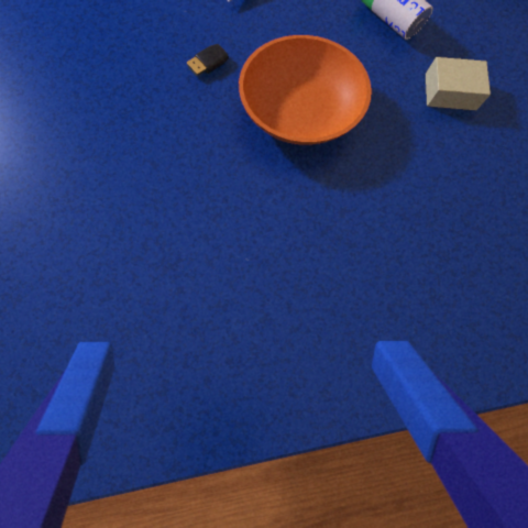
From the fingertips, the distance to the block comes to 29.7 centimetres.
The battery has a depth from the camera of 31.9 centimetres.
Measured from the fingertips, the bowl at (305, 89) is 26.8 centimetres away.
